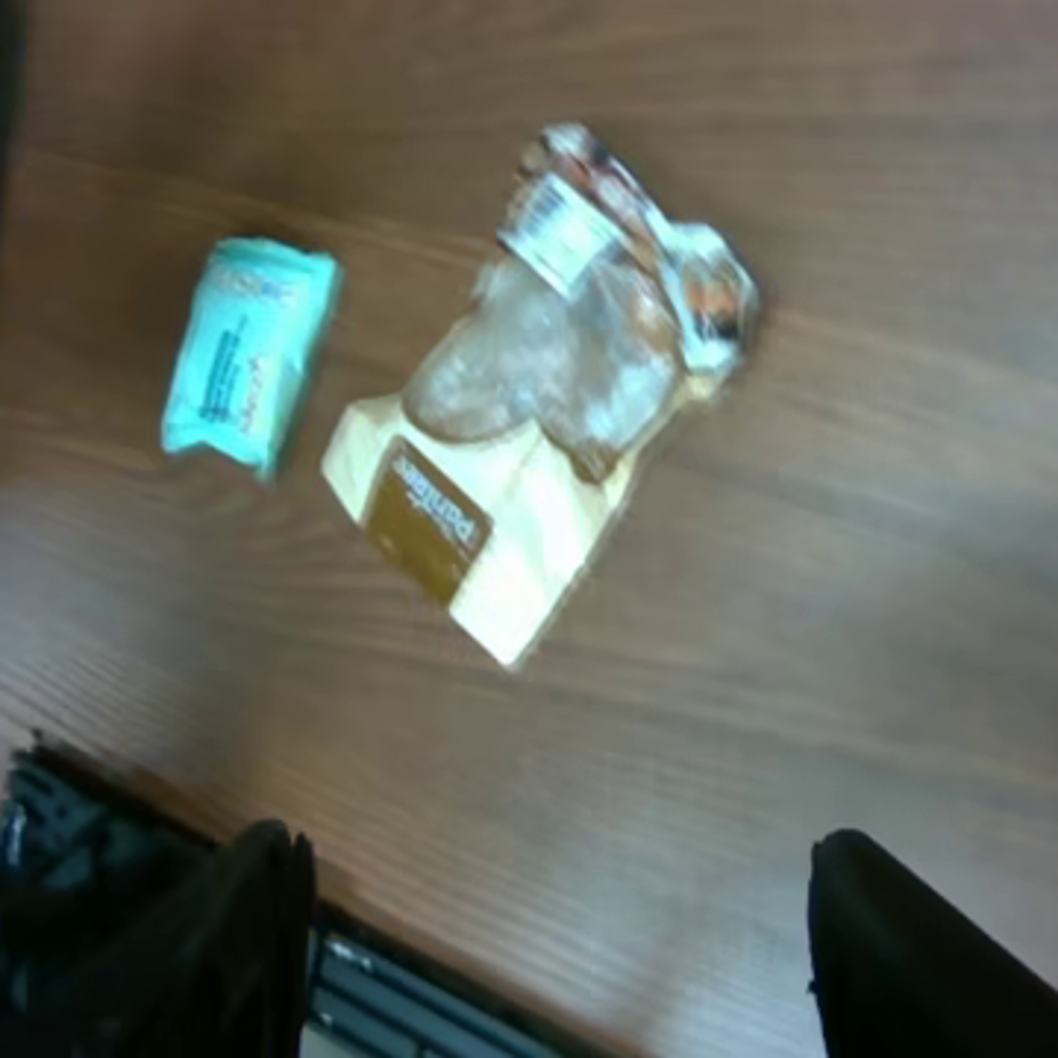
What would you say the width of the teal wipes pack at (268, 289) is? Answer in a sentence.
For the teal wipes pack at (268, 289), the width is 75 mm.
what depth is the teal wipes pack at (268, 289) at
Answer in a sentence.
From the viewpoint of this photo, the teal wipes pack at (268, 289) is 513 mm away.
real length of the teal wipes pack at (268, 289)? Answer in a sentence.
The longest side of the teal wipes pack at (268, 289) is approximately 117 mm.
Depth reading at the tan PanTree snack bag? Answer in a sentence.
Looking through the camera, the tan PanTree snack bag is about 456 mm away.
